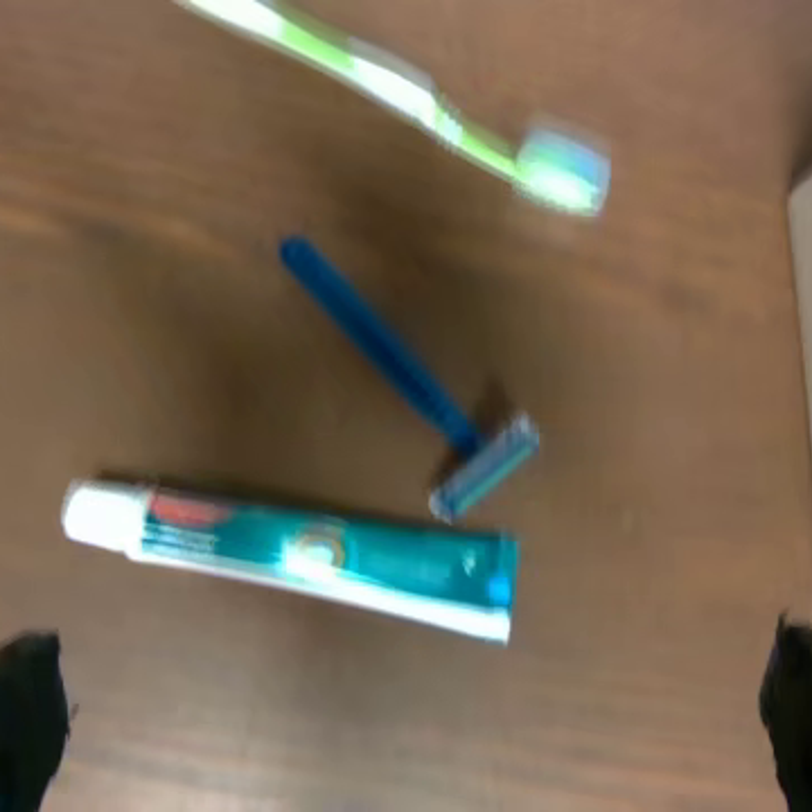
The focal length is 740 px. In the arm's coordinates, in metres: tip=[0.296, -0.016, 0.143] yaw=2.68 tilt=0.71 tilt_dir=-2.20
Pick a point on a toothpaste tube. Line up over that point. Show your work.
Toothpaste tube: at (407, 571)
Going straight down, the gripper lands at: (331, 618)
Offset right in the image ~ 0.024 m
Offset up in the image ~ 0.015 m
Image right, in the arm's axes = (cos(yaw), sin(yaw)) = (cos(2.68), sin(2.68)) = (-0.895, 0.445)
Image up, in the arm's axes = (-sin(yaw), cos(yaw)) = (-0.445, -0.895)
Move = offset right * image right + offset up * image up = 0.024 * (-0.895, 0.445) + 0.015 * (-0.445, -0.895) = (-0.028, -0.003) m
New position = tip + move = (0.296, -0.016) + (-0.028, -0.003) = (0.268, -0.019) m
Length of the move = sqrt((-0.028)**2 + (-0.003)**2) = 0.028 m
Lined up to begin with (within 0.02 m)? 0.028 >= 0.02, so no
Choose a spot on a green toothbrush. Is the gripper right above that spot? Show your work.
Green toothbrush: at (558, 168)
Going straight down, the gripper lands at: (331, 618)
Offset right in the image ~ 0.083 m
Offset up in the image ~ 0.172 m
Image right, in the arm's axes = (cos(yaw), sin(yaw)) = (cos(2.68), sin(2.68)) = (-0.895, 0.445)
Image up, in the arm's axes = (-sin(yaw), cos(yaw)) = (-0.445, -0.895)
Move = offset right * image right + offset up * image up = 0.083 * (-0.895, 0.445) + 0.172 * (-0.445, -0.895) = (-0.151, -0.117) m
New position = tip + move = (0.296, -0.016) + (-0.151, -0.117) = (0.145, -0.133) m
Length of the move = sqrt((-0.151)**2 + (-0.117)**2) = 0.191 m
Lined up (within 0.02 m)? 0.191 >= 0.02, so no
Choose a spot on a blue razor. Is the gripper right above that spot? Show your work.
Blue razor: at (492, 459)
Going straight down, the gripper lands at: (331, 618)
Offset right in the image ~ 0.053 m
Offset up in the image ~ 0.053 m
Image right, in the arm's axes = (cos(yaw), sin(yaw)) = (cos(2.68), sin(2.68)) = (-0.895, 0.445)
Image up, in the arm's axes = (-sin(yaw), cos(yaw)) = (-0.445, -0.895)
Move = offset right * image right + offset up * image up = 0.053 * (-0.895, 0.445) + 0.053 * (-0.445, -0.895) = (-0.071, -0.024) m
New position = tip + move = (0.296, -0.016) + (-0.071, -0.024) = (0.225, -0.040) m
Length of the move = sqrt((-0.071)**2 + (-0.024)**2) = 0.075 m
Lined up (within 0.02 m)? 0.075 >= 0.02, so no
